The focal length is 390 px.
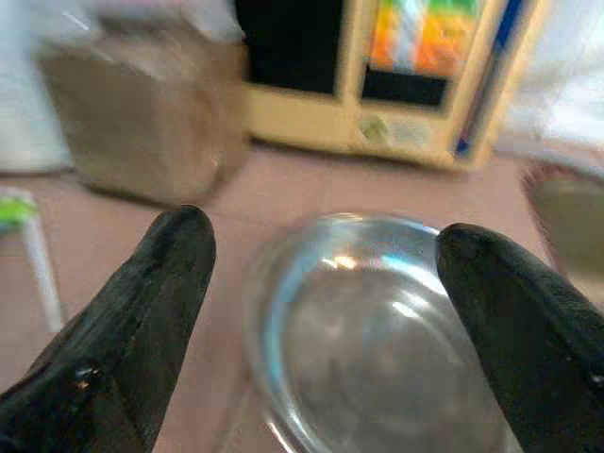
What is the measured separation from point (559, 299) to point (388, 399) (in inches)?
5.45

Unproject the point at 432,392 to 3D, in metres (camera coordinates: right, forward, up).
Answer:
(0.065, 0.189, -0.084)

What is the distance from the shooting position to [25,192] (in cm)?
27.5

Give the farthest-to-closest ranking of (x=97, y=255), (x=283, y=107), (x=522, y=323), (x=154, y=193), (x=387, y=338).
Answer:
(x=283, y=107), (x=154, y=193), (x=97, y=255), (x=387, y=338), (x=522, y=323)

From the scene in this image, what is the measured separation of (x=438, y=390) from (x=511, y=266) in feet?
0.455

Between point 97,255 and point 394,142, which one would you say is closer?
point 97,255

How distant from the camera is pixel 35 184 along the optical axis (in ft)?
0.948

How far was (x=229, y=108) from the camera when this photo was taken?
27.6cm

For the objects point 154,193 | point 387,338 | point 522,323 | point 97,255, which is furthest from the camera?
point 154,193

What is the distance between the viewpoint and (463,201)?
0.321 meters

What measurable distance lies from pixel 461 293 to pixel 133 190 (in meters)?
0.246

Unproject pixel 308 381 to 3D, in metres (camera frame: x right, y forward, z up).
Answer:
(0.002, 0.184, -0.076)

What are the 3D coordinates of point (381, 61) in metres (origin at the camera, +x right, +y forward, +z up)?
(0.058, 0.283, 0.124)

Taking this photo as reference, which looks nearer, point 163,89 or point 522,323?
point 522,323

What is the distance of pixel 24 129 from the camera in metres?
0.273

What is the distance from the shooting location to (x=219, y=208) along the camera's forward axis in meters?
0.286

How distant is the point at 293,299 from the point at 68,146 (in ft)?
0.641

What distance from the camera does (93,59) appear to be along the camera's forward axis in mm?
215

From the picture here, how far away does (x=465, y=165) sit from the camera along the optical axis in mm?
329

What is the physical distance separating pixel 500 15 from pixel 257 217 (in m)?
0.220

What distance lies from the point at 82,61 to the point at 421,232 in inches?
8.84

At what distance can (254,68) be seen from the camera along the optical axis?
307 millimetres

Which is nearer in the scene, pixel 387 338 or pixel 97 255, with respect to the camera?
pixel 387 338
